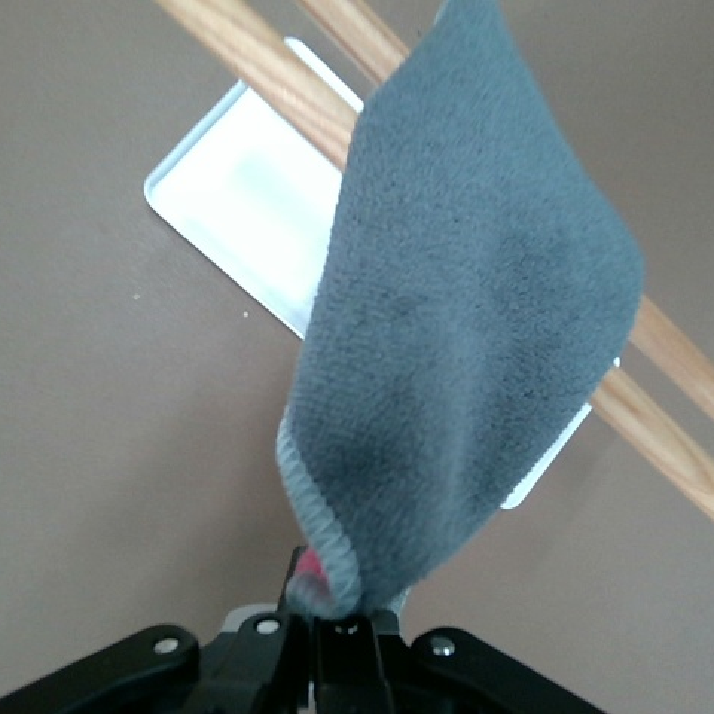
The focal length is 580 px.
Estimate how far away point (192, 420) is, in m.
0.268
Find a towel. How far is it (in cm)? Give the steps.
Position in the image: (472, 342)
Endpoints: (401, 597), (532, 76)
Size in the image = √((532 − 401)² + (597 − 76)²) = 537 px
Actual size ≈ 13.3 cm
Distance = focal length × actual size ÷ size in the image = 580 × 13.3 ÷ 537 = 14.4 cm
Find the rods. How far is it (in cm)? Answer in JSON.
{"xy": [267, 72], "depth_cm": 14.4}
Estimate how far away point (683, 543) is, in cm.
33.0
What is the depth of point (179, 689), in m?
0.105
